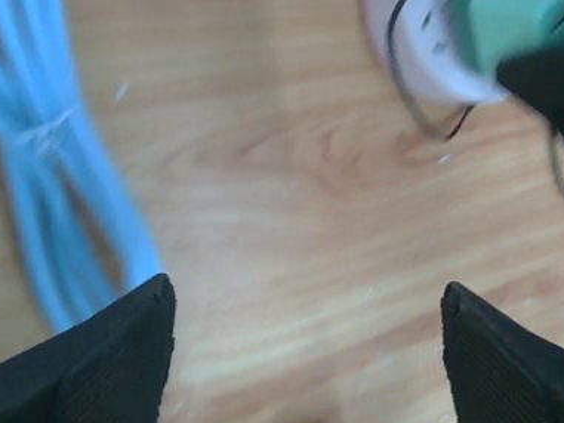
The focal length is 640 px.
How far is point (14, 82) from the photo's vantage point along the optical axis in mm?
212

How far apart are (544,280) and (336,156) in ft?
0.52

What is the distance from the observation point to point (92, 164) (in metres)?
0.22

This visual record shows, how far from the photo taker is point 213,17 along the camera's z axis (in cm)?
26.4

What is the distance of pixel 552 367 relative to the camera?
91 millimetres

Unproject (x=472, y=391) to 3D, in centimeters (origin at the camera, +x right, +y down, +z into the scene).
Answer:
(3.5, 3.3, 11.6)

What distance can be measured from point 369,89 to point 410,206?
6.3 centimetres

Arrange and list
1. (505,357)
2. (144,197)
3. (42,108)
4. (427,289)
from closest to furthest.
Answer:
(505,357)
(42,108)
(144,197)
(427,289)

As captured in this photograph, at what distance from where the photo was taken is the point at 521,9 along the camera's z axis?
23.1 cm

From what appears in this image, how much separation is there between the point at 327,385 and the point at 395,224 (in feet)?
0.28

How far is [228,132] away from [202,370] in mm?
104

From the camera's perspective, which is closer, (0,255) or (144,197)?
(0,255)

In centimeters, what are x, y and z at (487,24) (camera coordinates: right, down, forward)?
(8.1, -7.3, 24.7)

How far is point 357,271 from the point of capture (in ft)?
1.02

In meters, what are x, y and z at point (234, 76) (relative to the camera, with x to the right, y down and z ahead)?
(-0.020, -0.057, 0.271)

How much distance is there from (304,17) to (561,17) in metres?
0.11

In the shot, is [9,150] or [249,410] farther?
[249,410]

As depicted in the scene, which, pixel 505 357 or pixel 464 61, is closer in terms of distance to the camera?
pixel 505 357

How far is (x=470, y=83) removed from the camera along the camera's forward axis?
29.1cm

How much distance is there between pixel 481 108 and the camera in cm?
33.1

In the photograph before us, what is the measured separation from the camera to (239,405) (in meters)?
0.29

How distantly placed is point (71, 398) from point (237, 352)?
0.669 ft

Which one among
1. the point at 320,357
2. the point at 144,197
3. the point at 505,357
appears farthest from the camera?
the point at 320,357
